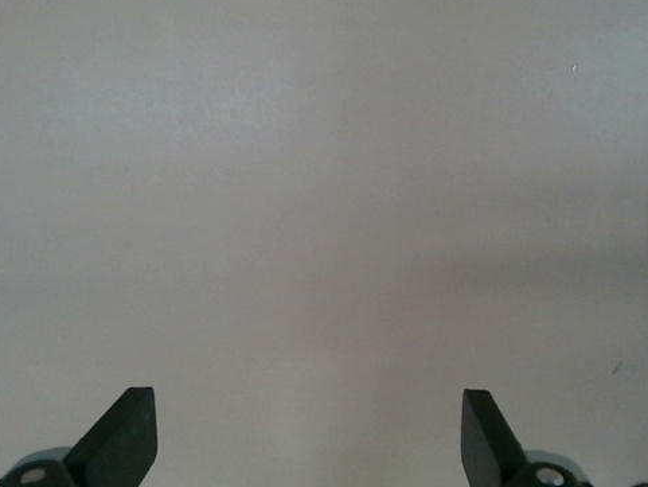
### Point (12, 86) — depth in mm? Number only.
641

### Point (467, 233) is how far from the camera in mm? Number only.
632

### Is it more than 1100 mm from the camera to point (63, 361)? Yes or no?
No

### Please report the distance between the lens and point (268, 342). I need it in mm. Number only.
681

